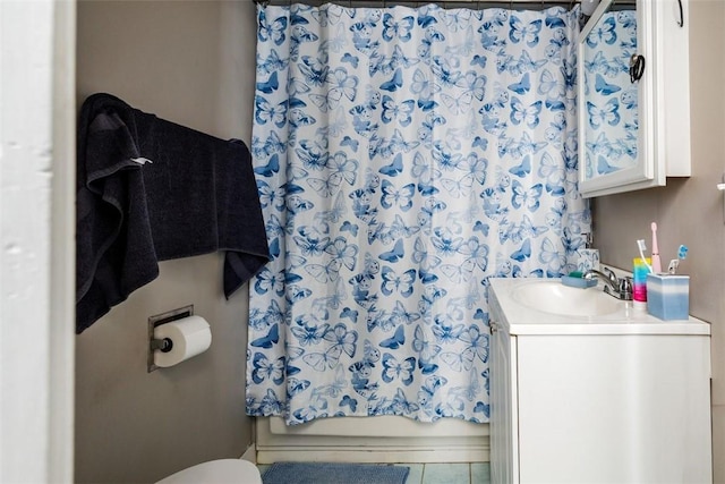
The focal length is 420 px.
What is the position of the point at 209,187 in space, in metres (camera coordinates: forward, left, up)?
(1.47, 0.54, 0.19)

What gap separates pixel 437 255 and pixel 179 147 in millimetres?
1138

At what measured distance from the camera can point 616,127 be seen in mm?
1428

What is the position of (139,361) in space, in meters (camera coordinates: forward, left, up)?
(1.23, 0.65, -0.35)

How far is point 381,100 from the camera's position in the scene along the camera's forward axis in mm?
1903

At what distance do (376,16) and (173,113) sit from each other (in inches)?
41.8

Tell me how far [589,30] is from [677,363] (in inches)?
50.5

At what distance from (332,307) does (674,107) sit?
4.72ft

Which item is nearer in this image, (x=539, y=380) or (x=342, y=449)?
(x=539, y=380)

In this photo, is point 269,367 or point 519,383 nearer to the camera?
point 519,383

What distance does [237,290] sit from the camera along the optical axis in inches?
72.3

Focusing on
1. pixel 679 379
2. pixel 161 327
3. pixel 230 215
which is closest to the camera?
pixel 679 379

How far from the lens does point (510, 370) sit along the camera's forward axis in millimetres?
1067

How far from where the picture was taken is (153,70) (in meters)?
1.26

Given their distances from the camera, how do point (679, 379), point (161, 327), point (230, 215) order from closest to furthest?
1. point (679, 379)
2. point (161, 327)
3. point (230, 215)

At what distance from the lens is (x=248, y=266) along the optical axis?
1773 millimetres

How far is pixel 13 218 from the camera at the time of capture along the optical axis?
277 millimetres

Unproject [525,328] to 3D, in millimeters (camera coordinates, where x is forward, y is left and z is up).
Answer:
(1036, -401, -213)

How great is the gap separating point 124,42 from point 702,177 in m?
1.56

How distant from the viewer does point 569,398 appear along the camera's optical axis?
1.02m

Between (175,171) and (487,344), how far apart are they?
4.74 ft

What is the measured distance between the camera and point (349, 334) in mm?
1935

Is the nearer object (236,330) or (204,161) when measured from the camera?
(204,161)
